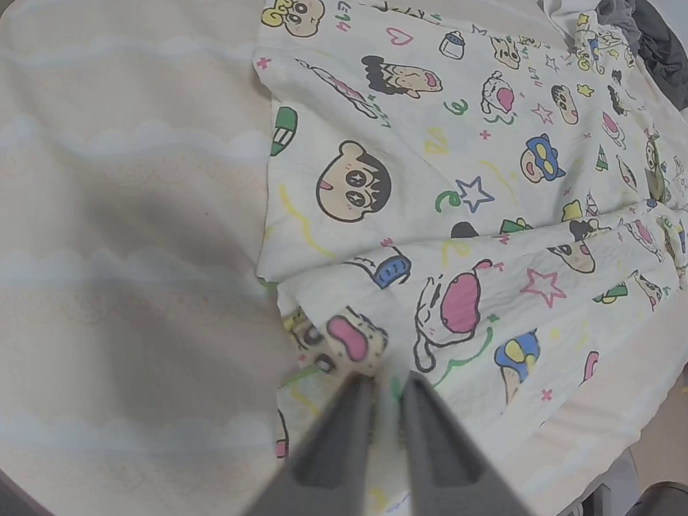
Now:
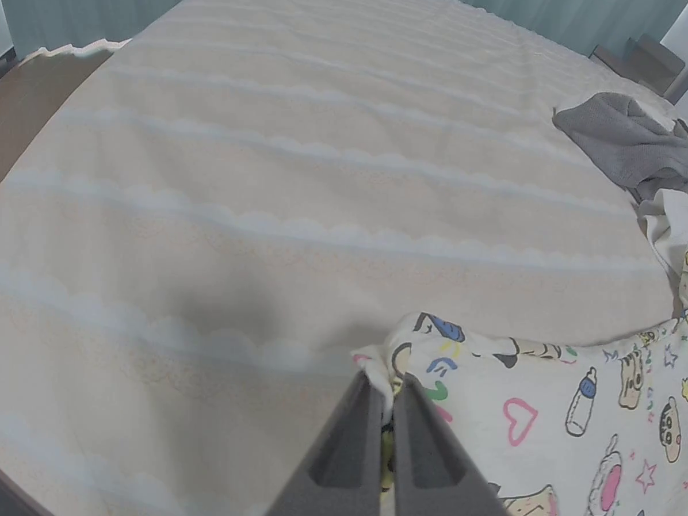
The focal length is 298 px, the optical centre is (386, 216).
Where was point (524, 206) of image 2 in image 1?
out of view
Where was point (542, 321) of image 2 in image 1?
[435, 6]
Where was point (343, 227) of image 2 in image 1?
out of view
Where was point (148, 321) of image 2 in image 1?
out of view
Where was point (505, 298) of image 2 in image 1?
out of view
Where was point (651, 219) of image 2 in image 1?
out of view
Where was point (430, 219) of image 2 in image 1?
out of view
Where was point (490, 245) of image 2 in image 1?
out of view
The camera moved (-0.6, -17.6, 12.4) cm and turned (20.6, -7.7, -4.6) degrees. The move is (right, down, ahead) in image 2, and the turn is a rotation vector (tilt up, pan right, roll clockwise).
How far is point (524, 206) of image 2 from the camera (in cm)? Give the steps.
Match in image 1: out of view, so can't triangulate
Depth ~ 25.4 cm
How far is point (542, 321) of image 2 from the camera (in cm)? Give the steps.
Match in image 1: (435, 6)
Lens distortion: too large to triangulate
Depth ~ 18.5 cm
